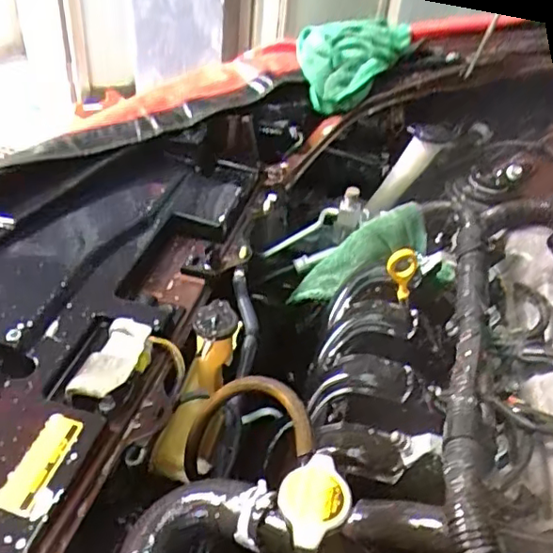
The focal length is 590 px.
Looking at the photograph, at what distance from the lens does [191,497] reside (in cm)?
44.0

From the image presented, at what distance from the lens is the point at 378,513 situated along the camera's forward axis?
43.7 centimetres

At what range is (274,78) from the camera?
2.557 feet

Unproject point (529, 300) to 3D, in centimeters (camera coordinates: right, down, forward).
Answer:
(26.2, 2.5, 60.9)

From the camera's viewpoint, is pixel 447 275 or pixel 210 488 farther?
pixel 447 275

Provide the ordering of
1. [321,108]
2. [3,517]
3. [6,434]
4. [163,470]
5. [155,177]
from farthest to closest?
[321,108]
[155,177]
[163,470]
[6,434]
[3,517]

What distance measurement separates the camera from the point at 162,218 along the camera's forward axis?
0.652 meters

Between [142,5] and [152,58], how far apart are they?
0.201 m

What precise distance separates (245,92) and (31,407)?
48.1 centimetres

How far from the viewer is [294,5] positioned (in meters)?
1.495

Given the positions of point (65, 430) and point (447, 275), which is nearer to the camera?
point (65, 430)

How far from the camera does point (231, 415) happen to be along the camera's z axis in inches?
21.93

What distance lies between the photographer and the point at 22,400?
0.459m

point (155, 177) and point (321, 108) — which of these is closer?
point (155, 177)

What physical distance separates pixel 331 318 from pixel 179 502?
0.874ft

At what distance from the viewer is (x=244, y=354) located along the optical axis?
57.2 centimetres

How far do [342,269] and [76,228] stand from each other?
0.302 m

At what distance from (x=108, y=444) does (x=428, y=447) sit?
247 mm

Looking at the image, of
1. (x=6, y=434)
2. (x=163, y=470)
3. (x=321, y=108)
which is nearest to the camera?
(x=6, y=434)

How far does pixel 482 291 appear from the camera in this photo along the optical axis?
563 millimetres

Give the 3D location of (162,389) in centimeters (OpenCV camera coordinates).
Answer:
(-10.4, 10.3, 53.6)

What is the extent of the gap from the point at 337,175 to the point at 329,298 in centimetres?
28.7

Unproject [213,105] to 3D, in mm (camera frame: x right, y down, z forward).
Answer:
(-80, -214, 737)
